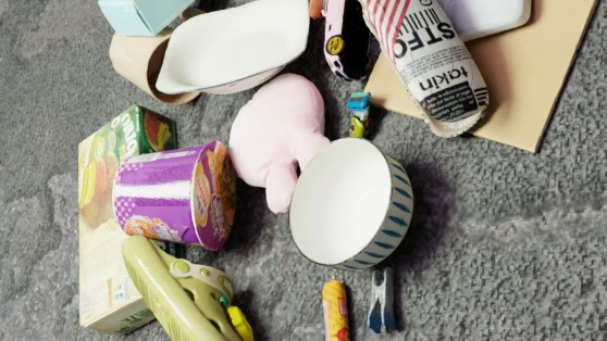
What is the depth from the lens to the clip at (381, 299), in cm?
85.6
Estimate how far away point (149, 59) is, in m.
1.128
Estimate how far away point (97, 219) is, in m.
1.093
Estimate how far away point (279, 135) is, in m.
0.957
